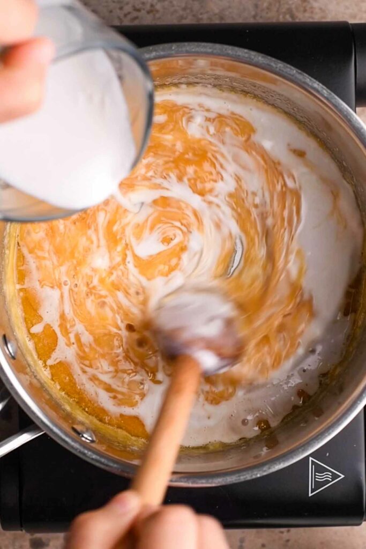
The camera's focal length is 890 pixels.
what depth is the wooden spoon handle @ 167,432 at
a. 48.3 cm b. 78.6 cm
a. 48.3 cm
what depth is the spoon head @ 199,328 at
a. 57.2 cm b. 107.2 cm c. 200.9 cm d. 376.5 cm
a. 57.2 cm
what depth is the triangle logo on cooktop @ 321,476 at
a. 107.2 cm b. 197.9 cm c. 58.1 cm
c. 58.1 cm
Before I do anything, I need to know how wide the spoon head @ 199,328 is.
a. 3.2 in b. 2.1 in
b. 2.1 in
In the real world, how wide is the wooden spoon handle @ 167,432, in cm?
1.6 cm.
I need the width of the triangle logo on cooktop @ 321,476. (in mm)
22 mm.
